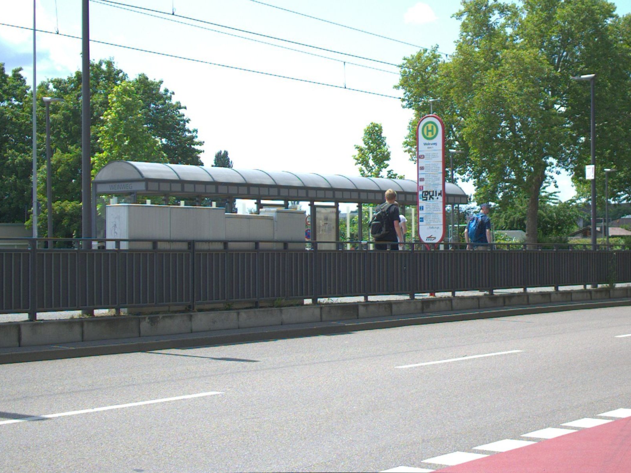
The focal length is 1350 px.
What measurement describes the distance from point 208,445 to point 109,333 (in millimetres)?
7169

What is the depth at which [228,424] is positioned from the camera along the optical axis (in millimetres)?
10319

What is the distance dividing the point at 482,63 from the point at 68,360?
65.0 m

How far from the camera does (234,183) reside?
118 ft

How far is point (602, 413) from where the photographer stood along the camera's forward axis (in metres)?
11.2

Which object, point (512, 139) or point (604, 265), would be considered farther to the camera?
point (512, 139)

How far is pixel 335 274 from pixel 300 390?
26.5 feet

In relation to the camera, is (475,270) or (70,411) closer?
(70,411)

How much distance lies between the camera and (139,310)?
56.2ft

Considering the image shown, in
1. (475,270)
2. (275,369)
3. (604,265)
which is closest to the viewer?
(275,369)

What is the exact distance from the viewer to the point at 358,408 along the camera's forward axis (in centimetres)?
1122

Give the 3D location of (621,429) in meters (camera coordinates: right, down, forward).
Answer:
(2.33, 1.46, 10.27)

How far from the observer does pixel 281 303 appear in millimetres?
19447

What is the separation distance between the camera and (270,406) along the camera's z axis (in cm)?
1127

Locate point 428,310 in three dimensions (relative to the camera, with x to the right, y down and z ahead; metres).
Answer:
(1.88, 1.21, 22.41)

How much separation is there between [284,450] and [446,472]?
51.9 inches

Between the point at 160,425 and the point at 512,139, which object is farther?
the point at 512,139

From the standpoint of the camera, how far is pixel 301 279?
19709 mm

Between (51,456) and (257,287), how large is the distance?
10078mm

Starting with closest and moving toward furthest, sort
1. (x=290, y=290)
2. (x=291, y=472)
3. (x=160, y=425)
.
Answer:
(x=291, y=472) → (x=160, y=425) → (x=290, y=290)

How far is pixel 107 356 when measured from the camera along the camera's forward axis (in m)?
15.6

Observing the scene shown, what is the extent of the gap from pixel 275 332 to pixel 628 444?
909 cm

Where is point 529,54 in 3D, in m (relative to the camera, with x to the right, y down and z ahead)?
(12.08, -10.23, 76.18)
